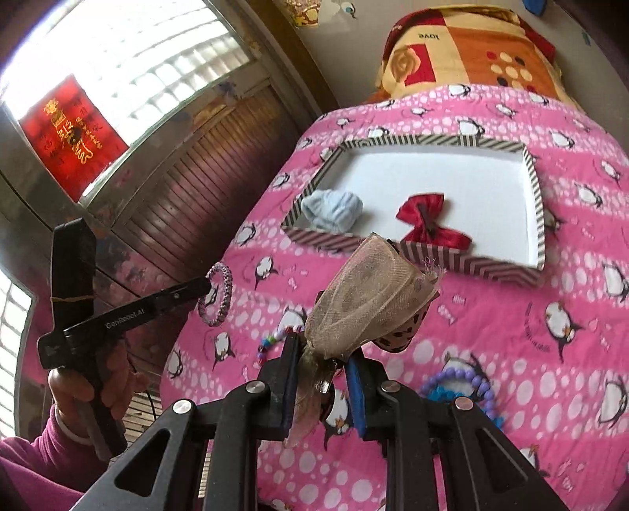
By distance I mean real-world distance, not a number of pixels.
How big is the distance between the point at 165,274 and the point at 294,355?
48.0cm

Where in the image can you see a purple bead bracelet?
(460, 381)

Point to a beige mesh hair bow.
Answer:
(370, 299)

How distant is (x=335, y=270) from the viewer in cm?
29.7

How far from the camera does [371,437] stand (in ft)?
0.212

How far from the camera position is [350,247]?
0.288 m

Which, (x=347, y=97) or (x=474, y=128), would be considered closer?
(x=474, y=128)

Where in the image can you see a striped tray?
(535,204)

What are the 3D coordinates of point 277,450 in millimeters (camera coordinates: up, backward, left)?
(-177, -202, 40)

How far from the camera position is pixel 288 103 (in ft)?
2.118

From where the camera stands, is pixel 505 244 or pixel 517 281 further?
pixel 505 244

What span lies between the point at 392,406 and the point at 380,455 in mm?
145

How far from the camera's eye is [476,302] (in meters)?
0.195

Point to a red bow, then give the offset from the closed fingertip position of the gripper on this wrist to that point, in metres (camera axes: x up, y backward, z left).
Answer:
(427, 222), offset (0.099, -0.116, -0.122)

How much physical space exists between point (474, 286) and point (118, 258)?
1.876 ft

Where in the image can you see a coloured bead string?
[271,342]

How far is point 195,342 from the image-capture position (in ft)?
1.129

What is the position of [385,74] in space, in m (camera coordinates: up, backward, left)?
(0.575, -0.482, -0.193)

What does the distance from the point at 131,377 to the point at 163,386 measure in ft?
0.700

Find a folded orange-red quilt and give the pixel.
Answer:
(464, 43)

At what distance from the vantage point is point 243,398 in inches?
2.78

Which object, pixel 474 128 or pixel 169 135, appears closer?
pixel 474 128

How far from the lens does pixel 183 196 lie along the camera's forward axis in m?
0.464
